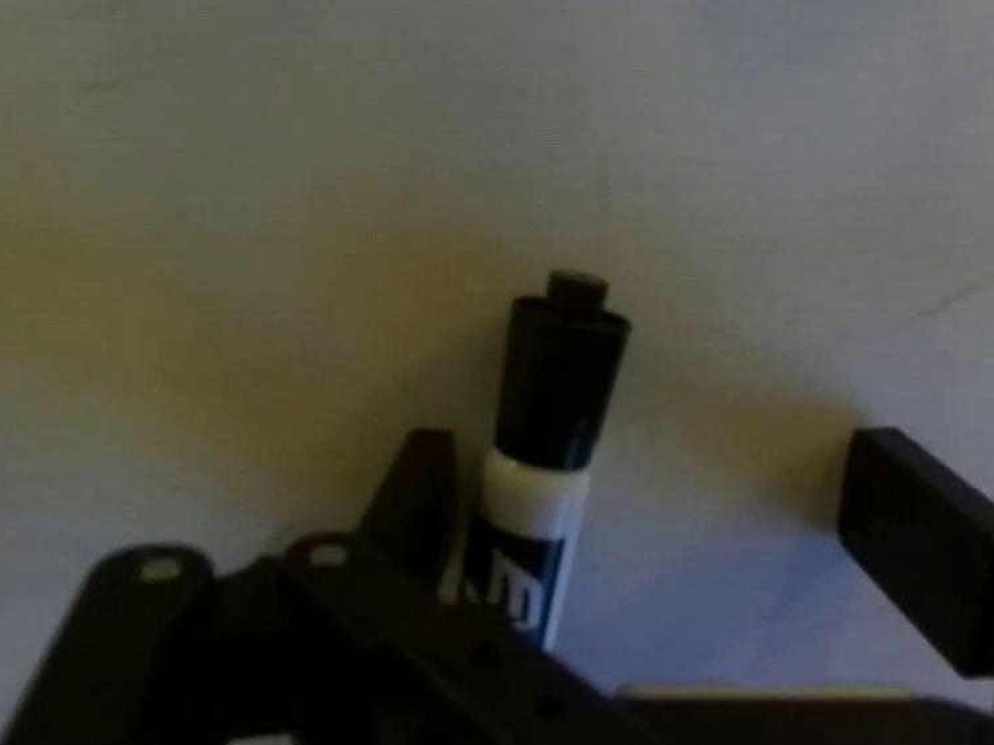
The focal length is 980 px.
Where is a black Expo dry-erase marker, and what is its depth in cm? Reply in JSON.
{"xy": [566, 339], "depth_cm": 14.0}
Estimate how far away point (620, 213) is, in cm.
15.5
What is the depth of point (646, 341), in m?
0.16
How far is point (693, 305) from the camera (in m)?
0.16
